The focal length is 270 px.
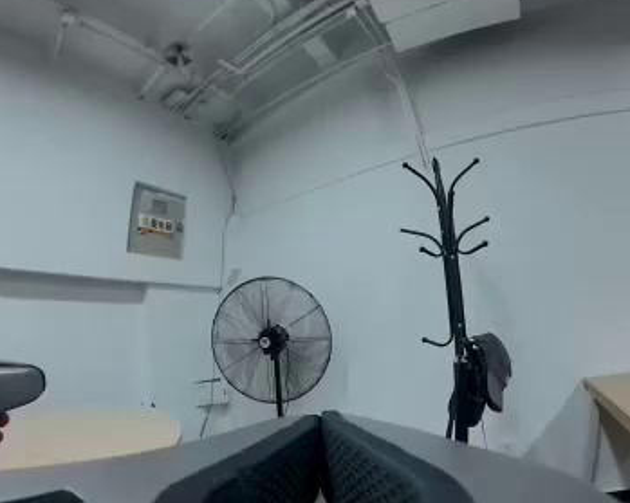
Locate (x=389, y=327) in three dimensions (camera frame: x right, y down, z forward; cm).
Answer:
(46.1, 46.7, 162.5)

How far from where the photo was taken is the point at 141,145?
2037 millimetres

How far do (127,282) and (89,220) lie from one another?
0.539 metres

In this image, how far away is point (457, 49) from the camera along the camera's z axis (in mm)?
1672

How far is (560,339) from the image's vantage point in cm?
107.9

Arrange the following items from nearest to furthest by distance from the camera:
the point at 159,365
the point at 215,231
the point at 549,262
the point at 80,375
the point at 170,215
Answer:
the point at 549,262, the point at 80,375, the point at 159,365, the point at 170,215, the point at 215,231

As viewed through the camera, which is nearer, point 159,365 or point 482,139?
point 482,139

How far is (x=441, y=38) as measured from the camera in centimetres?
158.6

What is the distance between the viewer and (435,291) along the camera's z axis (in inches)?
59.67

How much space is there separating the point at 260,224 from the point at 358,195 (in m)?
0.938

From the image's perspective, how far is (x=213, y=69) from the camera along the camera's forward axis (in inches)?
85.07

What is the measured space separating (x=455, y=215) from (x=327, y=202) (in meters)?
0.918

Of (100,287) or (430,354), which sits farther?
(100,287)

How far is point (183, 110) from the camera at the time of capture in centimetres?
236.2

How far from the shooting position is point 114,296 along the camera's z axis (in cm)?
177.2

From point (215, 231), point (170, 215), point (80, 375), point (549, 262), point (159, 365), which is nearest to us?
point (549, 262)

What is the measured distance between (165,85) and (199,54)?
0.412 m

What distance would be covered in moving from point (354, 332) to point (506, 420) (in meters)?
1.051

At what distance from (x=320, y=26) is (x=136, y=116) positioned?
165.3 centimetres

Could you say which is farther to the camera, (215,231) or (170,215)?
(215,231)

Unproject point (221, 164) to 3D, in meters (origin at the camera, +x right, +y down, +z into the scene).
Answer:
(-0.959, -0.899, 2.709)

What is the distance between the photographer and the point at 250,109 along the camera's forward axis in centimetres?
262.6

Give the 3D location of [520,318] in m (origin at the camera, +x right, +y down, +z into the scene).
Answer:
(1.093, 0.335, 1.222)
